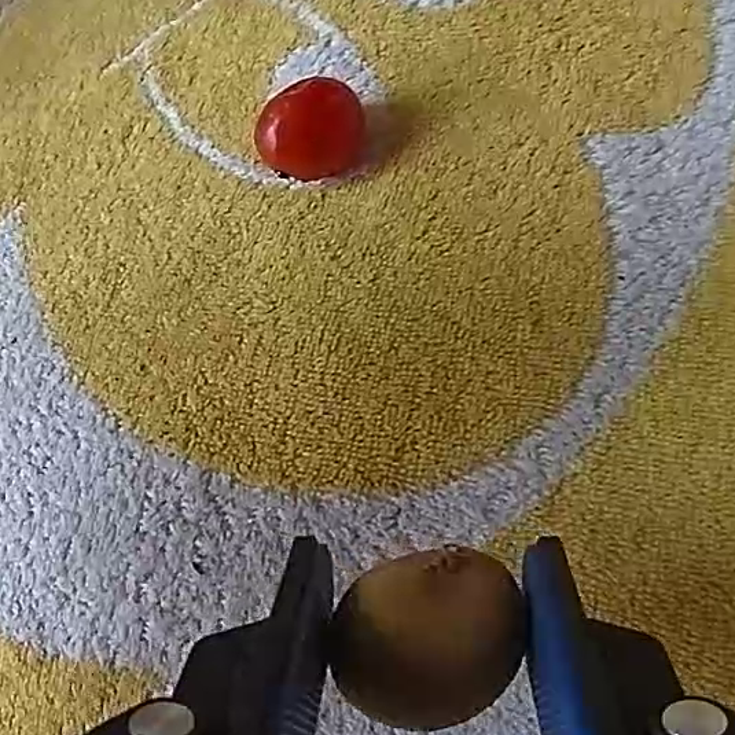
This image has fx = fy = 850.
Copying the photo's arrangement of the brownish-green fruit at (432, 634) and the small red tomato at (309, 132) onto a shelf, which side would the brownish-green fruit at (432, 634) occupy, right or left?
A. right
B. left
A.
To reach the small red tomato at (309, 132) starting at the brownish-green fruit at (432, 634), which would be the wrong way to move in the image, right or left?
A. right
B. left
A.
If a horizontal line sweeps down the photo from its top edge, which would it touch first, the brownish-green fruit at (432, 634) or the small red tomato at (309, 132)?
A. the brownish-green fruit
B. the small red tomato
B.
